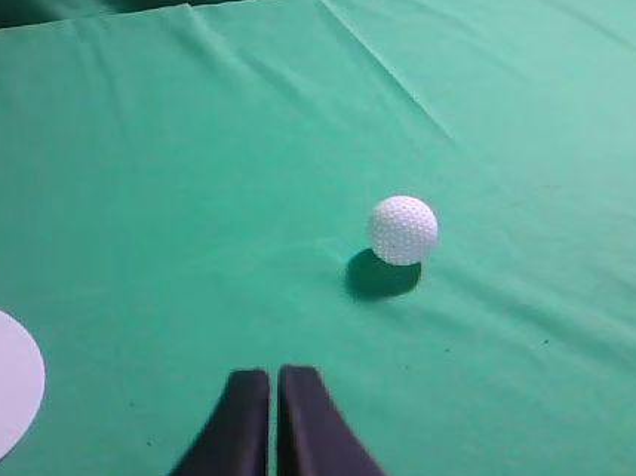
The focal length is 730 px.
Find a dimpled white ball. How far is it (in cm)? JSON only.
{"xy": [402, 226], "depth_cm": 39.6}
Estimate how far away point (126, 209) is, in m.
0.459
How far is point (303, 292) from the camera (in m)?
0.404
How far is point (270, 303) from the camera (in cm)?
39.8
